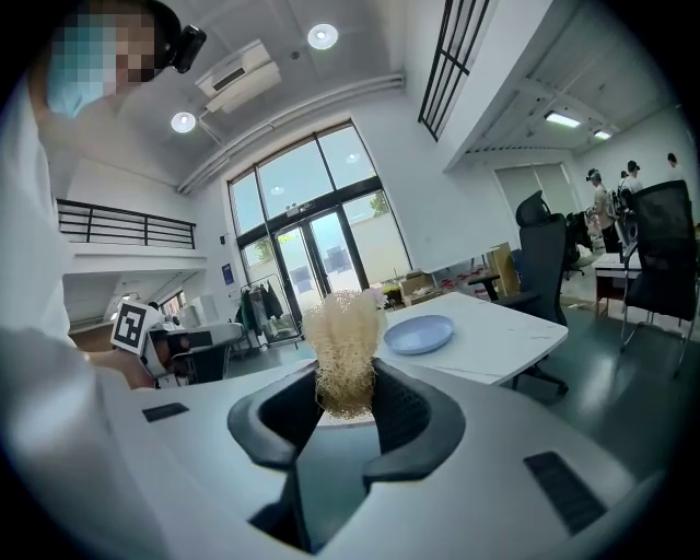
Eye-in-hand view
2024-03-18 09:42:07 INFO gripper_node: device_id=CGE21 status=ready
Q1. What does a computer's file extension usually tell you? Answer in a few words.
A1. The type of file

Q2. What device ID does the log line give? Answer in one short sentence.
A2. The device ID in the log line is CGE21.

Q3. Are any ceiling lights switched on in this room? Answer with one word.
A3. Yes

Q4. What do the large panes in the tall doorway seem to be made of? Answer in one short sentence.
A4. They seem to be made of glass.

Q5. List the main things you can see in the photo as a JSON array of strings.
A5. ["black gripper jaws", "tan mesh-like scrubber", "blue plate", "white table", "black office chairs", "glass doors", "clothes rack", "ceiling lights", "black railing", "square black-and-white marker", "person in a face mask", "people in the background"]

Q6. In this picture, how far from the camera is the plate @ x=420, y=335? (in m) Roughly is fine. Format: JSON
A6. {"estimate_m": 0.6}

